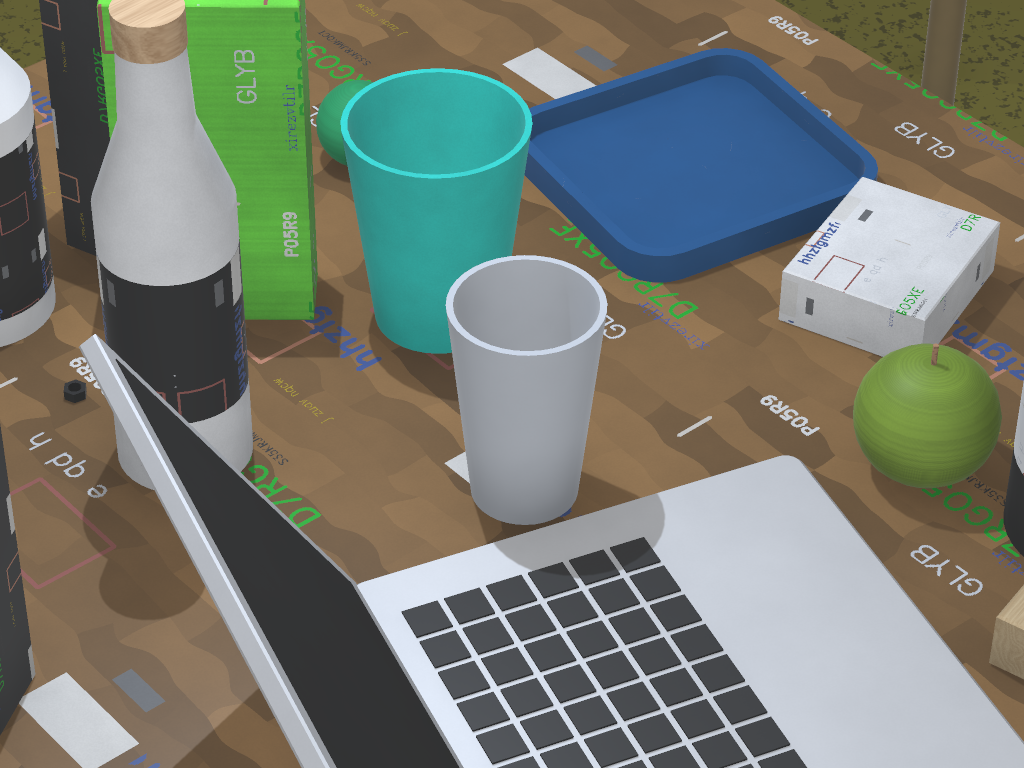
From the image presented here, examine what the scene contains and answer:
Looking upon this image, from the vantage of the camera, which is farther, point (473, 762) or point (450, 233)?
point (450, 233)

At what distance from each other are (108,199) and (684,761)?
32.5 centimetres

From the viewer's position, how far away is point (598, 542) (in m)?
1.235

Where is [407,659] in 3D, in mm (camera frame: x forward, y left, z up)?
(1181, 42, -111)

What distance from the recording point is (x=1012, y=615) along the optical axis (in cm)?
118.0

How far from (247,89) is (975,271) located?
35.3 cm

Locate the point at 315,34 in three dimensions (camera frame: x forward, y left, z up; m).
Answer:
(1.554, 0.105, 0.186)

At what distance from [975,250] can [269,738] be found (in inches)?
16.65

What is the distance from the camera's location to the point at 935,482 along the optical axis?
1258 mm

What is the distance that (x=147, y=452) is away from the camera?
3.380 ft

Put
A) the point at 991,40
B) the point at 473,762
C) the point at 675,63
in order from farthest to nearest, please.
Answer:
1. the point at 991,40
2. the point at 675,63
3. the point at 473,762

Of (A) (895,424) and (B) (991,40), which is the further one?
(B) (991,40)

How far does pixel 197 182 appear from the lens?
3.887ft

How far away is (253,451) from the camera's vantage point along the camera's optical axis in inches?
51.05

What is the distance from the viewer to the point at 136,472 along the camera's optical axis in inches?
50.25

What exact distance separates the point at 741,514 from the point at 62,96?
373mm

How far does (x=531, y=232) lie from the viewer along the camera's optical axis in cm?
142.2

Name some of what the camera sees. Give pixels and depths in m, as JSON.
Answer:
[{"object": "bottle", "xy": [170, 239], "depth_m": 1.187}, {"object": "cup", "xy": [432, 210], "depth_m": 1.284}]
